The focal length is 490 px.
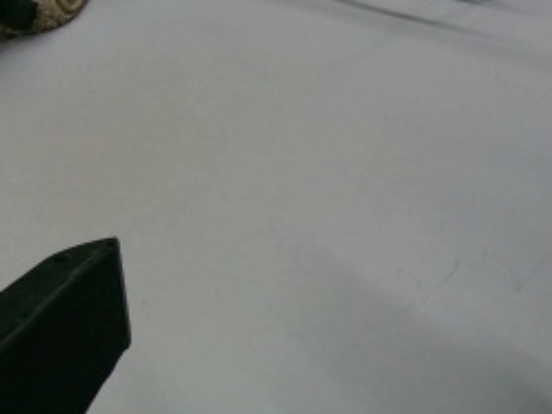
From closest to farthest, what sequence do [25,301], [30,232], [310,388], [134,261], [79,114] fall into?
[25,301]
[310,388]
[134,261]
[30,232]
[79,114]

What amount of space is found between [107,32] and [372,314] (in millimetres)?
279

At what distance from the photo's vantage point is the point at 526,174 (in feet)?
0.513

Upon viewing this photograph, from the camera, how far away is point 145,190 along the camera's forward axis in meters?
0.214

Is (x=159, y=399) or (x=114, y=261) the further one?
(x=159, y=399)

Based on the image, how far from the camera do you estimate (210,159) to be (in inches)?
8.41

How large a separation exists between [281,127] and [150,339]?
0.103 meters

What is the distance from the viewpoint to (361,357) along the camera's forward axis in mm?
135

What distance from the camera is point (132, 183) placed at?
0.220 meters

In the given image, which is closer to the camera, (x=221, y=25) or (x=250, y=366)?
(x=250, y=366)

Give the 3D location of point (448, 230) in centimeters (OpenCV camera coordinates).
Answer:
(5.6, 0.8, 15.3)

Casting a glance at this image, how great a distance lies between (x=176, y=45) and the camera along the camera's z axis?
291 millimetres

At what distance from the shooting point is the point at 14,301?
0.070 m

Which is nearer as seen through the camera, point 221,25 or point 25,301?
point 25,301

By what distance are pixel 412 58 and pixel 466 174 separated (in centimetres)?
7.5

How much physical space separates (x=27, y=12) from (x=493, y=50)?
0.305 meters

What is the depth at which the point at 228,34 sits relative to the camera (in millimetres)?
281

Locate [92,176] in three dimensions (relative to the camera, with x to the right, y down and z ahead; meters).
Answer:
(-0.085, -0.014, 0.233)

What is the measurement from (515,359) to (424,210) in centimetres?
5.7

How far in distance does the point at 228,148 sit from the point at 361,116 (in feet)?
0.195

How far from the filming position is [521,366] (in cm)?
12.0

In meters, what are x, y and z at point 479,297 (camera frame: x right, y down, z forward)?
(0.059, 0.026, 0.135)

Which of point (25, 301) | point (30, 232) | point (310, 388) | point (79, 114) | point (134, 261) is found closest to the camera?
point (25, 301)
